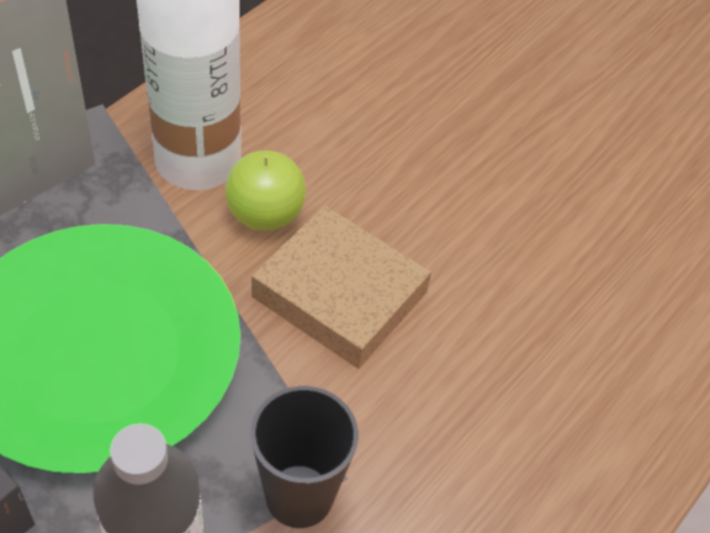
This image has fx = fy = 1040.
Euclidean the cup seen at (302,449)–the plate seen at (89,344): 19.0 cm
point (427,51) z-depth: 101.7 cm
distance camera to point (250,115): 94.6 cm
